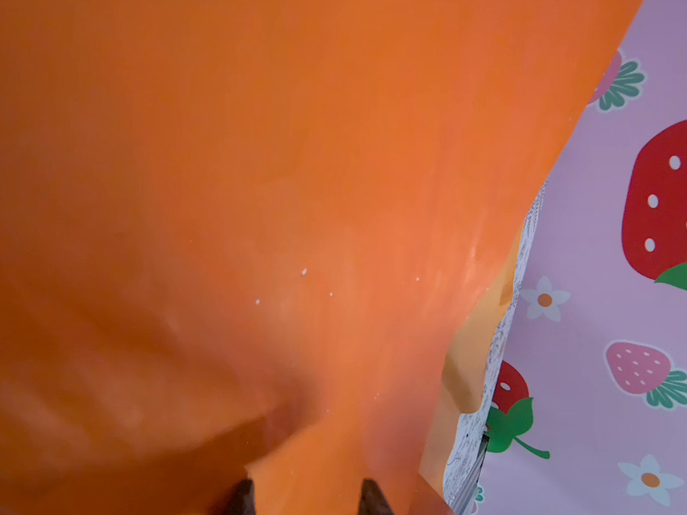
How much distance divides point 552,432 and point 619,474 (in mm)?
88

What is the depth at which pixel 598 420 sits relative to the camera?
0.555 metres

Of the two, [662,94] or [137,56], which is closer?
[137,56]

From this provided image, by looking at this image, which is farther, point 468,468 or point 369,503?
point 468,468

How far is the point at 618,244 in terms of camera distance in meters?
0.531

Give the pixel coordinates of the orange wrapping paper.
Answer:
[136,193]

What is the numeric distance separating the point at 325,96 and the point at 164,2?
0.093ft

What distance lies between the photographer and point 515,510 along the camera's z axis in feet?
2.059

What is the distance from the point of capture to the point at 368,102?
0.250 ft

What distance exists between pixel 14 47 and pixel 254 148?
0.030m

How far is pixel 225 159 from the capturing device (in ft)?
0.188

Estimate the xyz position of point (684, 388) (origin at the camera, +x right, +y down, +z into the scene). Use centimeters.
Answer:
(42.3, 15.5, 50.4)

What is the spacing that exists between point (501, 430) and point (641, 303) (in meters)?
0.269

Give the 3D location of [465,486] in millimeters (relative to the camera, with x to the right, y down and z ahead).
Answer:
(177, 316, 553)

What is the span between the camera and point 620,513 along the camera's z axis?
0.548m

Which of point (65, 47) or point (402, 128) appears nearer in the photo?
point (65, 47)

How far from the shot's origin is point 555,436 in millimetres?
586

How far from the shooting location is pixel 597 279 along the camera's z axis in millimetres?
545
